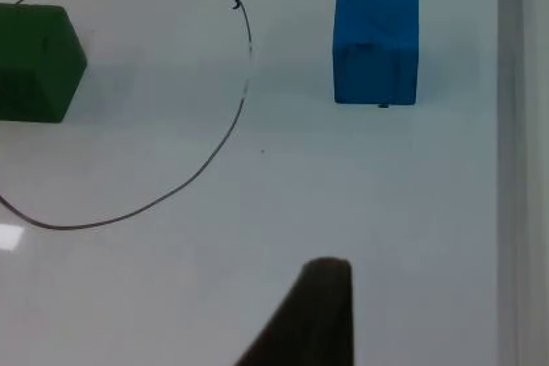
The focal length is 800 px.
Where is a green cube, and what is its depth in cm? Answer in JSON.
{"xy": [25, 59], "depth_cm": 44.3}
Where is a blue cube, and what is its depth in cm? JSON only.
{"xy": [377, 20], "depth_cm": 45.7}
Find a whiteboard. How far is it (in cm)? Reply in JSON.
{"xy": [152, 300], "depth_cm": 40.2}
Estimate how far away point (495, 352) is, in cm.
38.1
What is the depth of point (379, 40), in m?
0.447
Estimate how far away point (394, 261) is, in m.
0.414
